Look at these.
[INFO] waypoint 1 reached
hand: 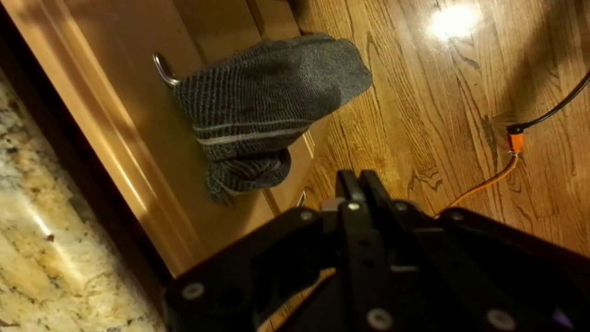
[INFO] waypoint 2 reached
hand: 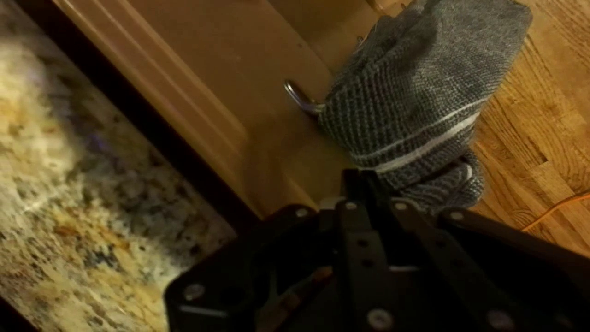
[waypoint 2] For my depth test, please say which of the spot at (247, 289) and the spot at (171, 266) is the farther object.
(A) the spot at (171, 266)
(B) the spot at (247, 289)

(A)

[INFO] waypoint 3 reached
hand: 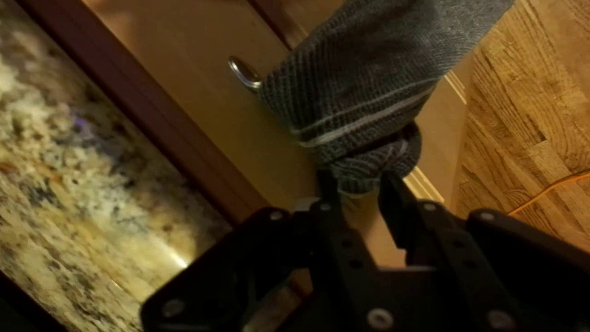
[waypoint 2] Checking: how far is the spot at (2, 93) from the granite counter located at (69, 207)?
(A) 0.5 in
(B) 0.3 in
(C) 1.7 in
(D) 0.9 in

(C)

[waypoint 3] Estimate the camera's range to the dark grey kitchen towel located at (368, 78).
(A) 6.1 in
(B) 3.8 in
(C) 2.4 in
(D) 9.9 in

(A)

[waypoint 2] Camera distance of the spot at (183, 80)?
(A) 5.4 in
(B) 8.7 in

(A)

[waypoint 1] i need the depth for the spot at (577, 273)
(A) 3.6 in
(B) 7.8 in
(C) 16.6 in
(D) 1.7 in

(A)

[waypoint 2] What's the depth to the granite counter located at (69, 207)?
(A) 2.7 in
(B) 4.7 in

(B)

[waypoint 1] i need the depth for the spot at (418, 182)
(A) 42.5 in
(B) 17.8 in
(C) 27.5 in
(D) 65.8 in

(A)

